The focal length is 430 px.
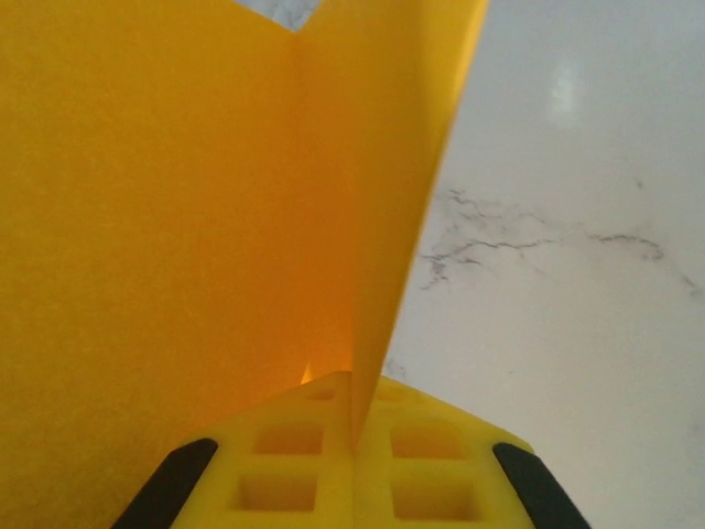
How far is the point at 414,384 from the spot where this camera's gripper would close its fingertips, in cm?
8.1

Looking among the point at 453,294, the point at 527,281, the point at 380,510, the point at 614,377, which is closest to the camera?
the point at 380,510

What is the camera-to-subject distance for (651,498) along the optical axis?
10.7cm

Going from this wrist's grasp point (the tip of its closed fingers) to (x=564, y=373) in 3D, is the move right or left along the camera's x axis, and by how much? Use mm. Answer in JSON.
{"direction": "right", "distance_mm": 61}

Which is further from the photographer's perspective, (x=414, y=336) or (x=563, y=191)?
(x=414, y=336)

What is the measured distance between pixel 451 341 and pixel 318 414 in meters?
0.09

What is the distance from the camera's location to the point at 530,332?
134mm

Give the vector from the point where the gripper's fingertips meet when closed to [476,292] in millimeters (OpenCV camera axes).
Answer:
(42, -19, 54)

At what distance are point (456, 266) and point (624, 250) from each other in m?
0.06

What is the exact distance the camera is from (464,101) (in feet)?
0.51

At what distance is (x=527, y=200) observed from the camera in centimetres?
13.6

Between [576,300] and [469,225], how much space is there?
0.04m

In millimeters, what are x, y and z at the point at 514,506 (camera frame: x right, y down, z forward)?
(19, 29, 51)

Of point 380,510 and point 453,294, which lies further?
point 453,294

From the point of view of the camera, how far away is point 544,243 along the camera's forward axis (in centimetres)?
13.1

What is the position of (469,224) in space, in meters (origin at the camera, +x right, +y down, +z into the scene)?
(0.042, -0.014, 0.153)

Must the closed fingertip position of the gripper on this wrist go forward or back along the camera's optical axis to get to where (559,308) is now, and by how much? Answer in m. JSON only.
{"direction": "forward", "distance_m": 0.032}

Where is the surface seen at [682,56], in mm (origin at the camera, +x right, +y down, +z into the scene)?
(82, -51, 106)

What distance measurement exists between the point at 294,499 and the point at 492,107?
0.444 feet

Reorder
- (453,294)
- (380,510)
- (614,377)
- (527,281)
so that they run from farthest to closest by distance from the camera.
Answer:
(453,294), (527,281), (614,377), (380,510)

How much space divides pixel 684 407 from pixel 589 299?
0.108ft

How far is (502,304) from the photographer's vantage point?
0.463 ft

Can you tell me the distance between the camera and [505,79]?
5.67 inches

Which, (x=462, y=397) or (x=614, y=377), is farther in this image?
(x=462, y=397)

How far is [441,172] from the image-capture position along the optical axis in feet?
0.54

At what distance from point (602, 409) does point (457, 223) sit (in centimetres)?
7.4

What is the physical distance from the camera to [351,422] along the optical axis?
0.229ft
